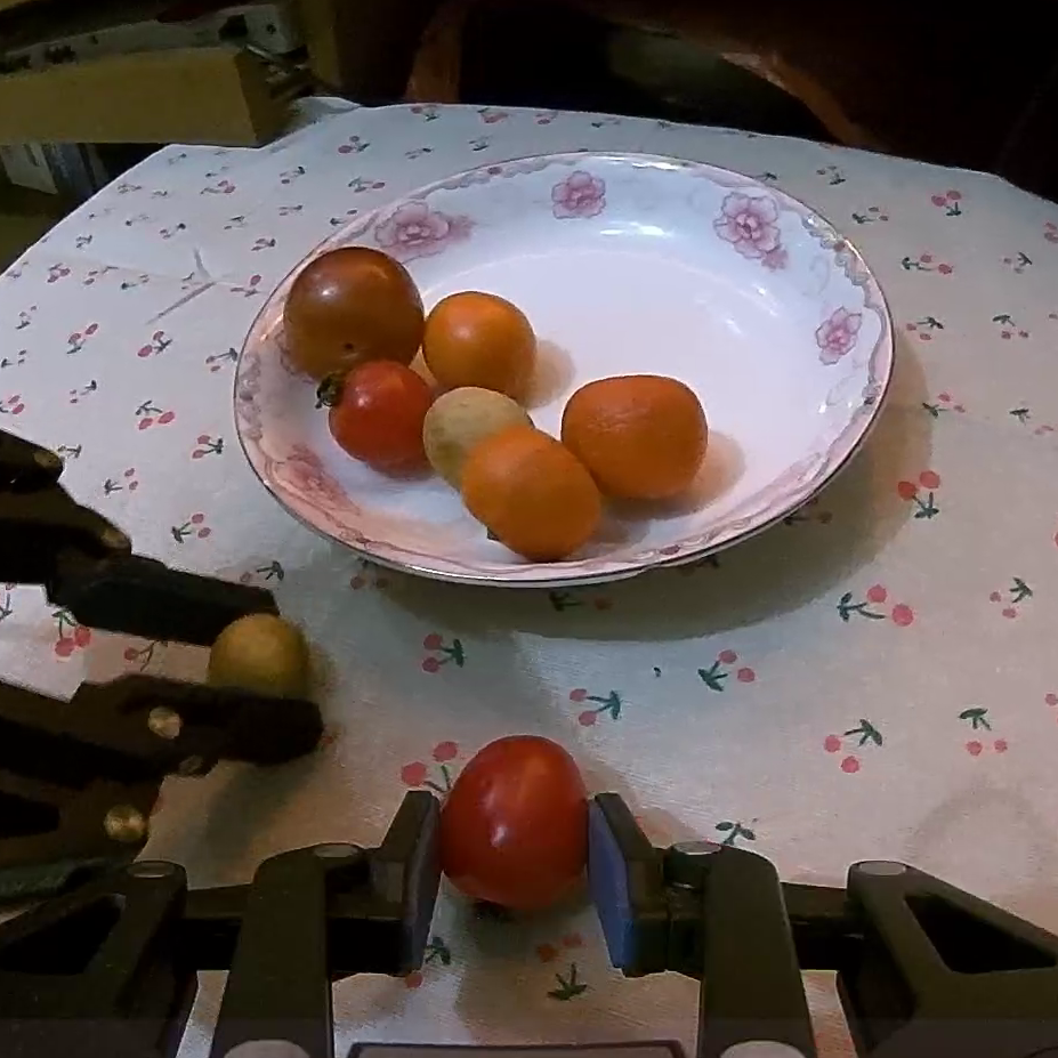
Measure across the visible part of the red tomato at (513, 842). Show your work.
Actual size ≈ 3.1 cm
Opposite edges: (513, 736), (513, 911)
Size in the image = 911 − 736 = 175 px
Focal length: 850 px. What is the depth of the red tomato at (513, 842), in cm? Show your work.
Distance from the camera = focal length × actual size ÷ size in the image = 850 × 3.1 ÷ 175 = 15.1 cm
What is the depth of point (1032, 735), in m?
0.171
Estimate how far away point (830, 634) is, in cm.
19.4
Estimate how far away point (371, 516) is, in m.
0.215
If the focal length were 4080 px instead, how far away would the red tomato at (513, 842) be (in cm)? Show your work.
Distance from the camera = focal length × actual size ÷ size in the image = 4080 × 3.1 ÷ 175 = 72.3 cm
